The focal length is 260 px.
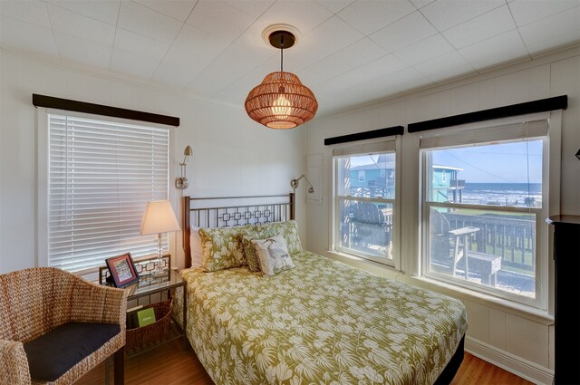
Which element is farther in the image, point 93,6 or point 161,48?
point 161,48

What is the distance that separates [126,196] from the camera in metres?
2.45

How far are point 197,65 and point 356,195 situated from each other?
2.32 metres

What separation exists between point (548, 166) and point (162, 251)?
3.47 m

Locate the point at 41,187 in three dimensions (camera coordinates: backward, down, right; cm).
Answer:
(-206, -4, -200)

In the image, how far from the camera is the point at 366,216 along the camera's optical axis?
10.6 ft

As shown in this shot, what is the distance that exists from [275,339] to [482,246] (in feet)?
6.81

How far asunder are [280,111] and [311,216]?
2.52 m

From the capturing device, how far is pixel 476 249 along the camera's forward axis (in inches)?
93.9

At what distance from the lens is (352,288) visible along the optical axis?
7.11 feet

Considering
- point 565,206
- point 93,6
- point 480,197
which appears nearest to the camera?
point 93,6

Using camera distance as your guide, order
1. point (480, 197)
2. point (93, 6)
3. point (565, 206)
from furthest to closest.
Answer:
point (480, 197)
point (565, 206)
point (93, 6)

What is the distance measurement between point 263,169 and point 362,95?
1.52m

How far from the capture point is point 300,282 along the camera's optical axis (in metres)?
2.29

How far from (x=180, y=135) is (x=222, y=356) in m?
2.14

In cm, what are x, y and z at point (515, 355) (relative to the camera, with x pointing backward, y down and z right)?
(-207, 132, 182)

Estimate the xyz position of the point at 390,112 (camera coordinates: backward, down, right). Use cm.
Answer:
(-290, -90, 113)

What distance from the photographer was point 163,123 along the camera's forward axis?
2.62m

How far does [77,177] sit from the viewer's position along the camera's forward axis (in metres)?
2.22

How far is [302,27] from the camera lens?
1.61 metres

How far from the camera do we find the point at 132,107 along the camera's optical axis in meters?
2.48

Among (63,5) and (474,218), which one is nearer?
(63,5)

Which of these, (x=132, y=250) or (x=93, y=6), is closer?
(x=93, y=6)
